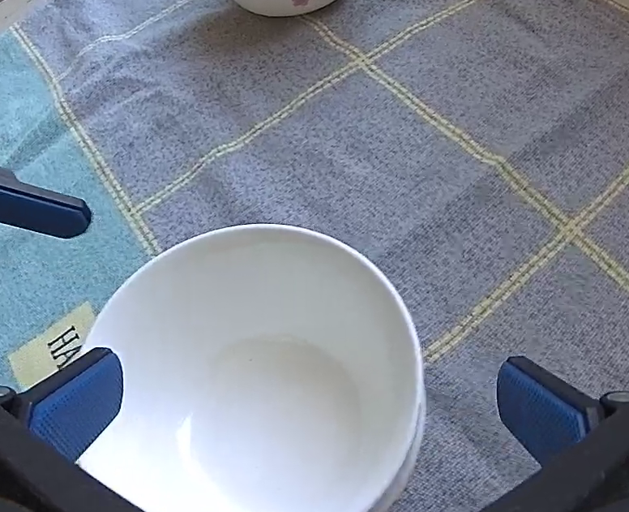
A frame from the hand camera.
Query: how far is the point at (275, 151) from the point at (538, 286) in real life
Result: The 3D distance between the point at (538, 286) and the point at (275, 151) comes to 5.9in.
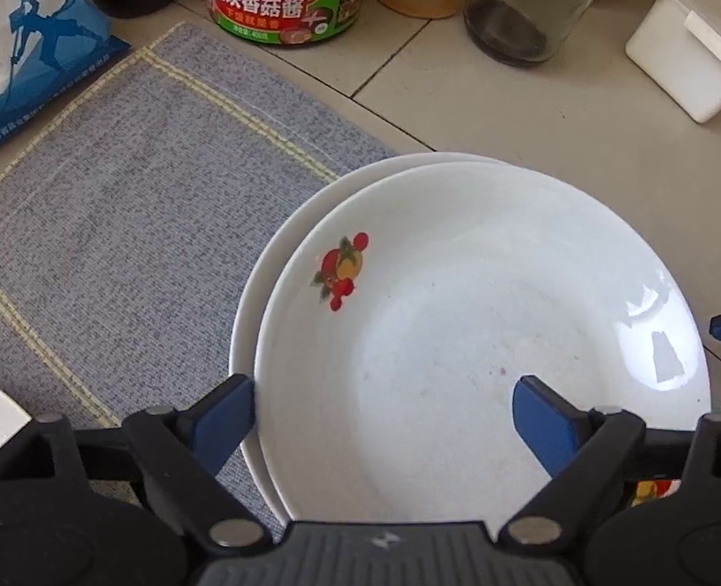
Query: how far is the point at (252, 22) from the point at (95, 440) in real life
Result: The 3D distance between the point at (95, 440) and the point at (252, 22) comes to 9.0in.
